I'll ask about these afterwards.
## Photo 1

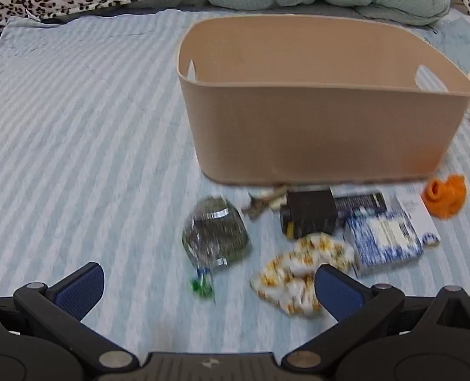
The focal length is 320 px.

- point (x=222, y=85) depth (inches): 9.0
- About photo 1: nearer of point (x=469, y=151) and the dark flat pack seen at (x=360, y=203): dark flat pack seen at (x=360, y=203)
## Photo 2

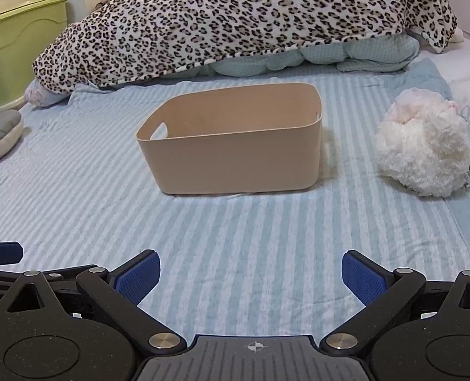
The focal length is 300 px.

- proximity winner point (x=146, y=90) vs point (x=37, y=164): point (x=37, y=164)
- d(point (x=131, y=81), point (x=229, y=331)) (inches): 36.7
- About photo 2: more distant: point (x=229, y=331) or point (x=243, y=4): point (x=243, y=4)
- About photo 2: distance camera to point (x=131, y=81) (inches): 38.4
